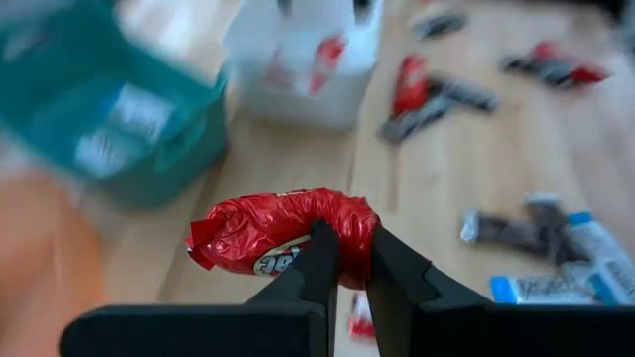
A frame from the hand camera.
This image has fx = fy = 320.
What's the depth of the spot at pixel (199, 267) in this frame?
247 mm.
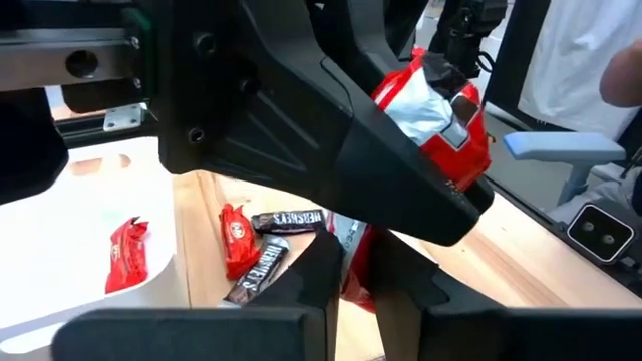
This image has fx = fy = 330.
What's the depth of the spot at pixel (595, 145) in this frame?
615 mm.
